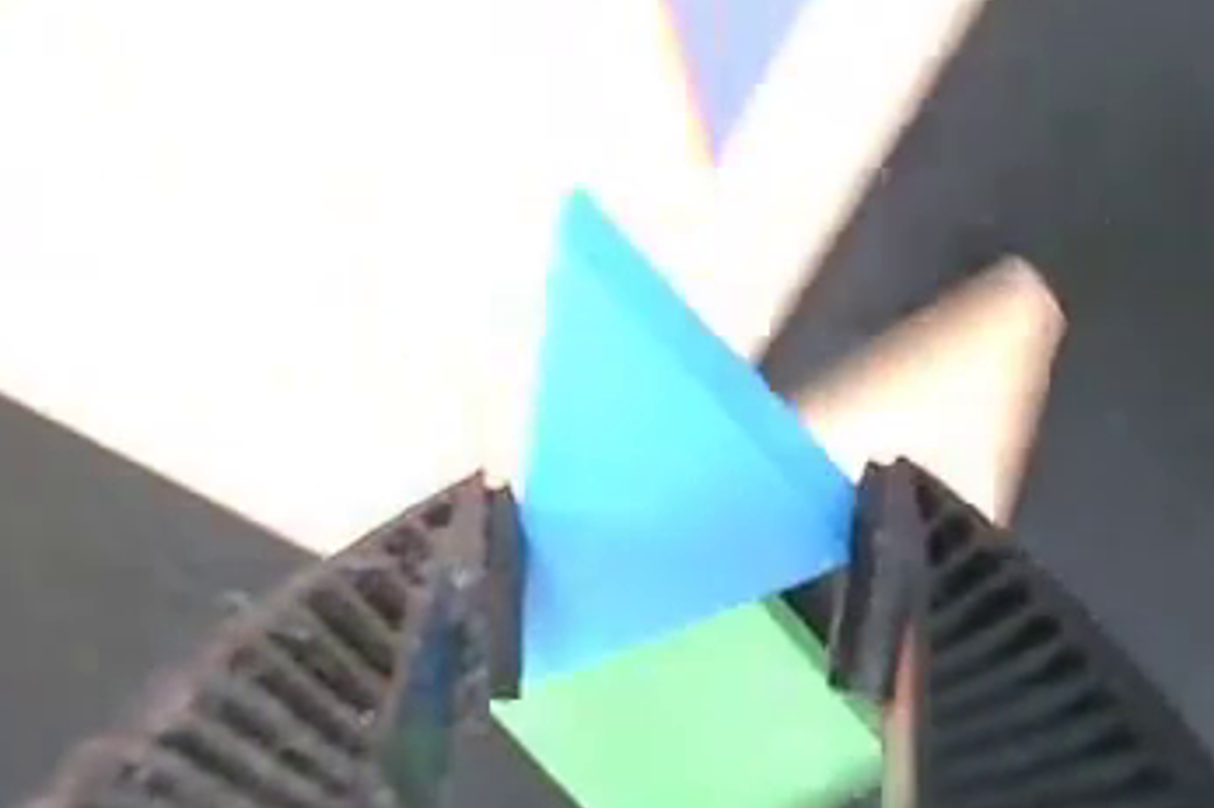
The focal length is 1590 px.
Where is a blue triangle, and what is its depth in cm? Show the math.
Position in the image: (676, 494)
Endpoints: (534, 438), (804, 427)
Apparent size = √((804 − 534)² + (438 − 427)²) = 270 px
Real size ≈ 2.2 cm
Depth = focal length × real size ÷ apparent size = 1590 × 2.2 ÷ 270 = 13.0 cm
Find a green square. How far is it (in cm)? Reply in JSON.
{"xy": [708, 739], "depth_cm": 19.8}
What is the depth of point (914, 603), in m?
0.11
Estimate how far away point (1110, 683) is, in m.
0.10
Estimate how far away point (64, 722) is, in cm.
21.4
